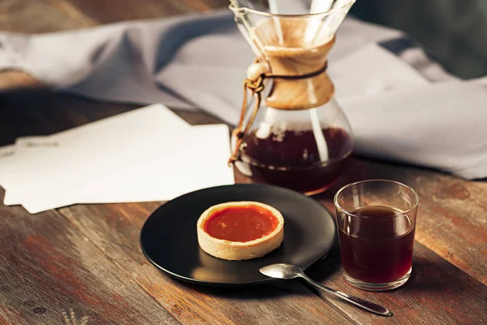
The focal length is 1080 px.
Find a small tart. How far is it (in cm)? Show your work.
Pixel: (240, 230)
Opposite edges: (197, 232), (283, 227)
Apparent size = √((283 − 197)² + (232 − 227)²) = 86 px
Real size ≈ 8.2 cm
Distance from the camera = focal length × real size / apparent size = 1080 × 8.2 / 86 = 103.0 cm
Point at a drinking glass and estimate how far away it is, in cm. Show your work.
Pixel: (377, 232)
Opposite edges: (376, 179), (377, 290)
Apparent size = √((377 − 376)² + (290 − 179)²) = 111 px
Real size ≈ 10.0 cm
Distance from the camera = focal length × real size / apparent size = 1080 × 10.0 / 111 = 97.3 cm
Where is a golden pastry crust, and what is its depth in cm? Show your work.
Pixel: (239, 246)
Opposite edges: (198, 236), (283, 235)
Apparent size = √((283 − 198)² + (236 − 235)²) = 85 px
Real size ≈ 8.0 cm
Distance from the camera = focal length × real size / apparent size = 1080 × 8.0 / 85 = 101.6 cm
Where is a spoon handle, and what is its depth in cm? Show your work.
Pixel: (351, 299)
Opposite edges: (301, 276), (391, 315)
Apparent size = √((391 − 301)² + (315 − 276)²) = 98 px
Real size ≈ 8.7 cm
Distance from the camera = focal length × real size / apparent size = 1080 × 8.7 / 98 = 95.9 cm
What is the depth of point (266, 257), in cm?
101.7
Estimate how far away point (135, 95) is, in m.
1.45
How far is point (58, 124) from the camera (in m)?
1.38
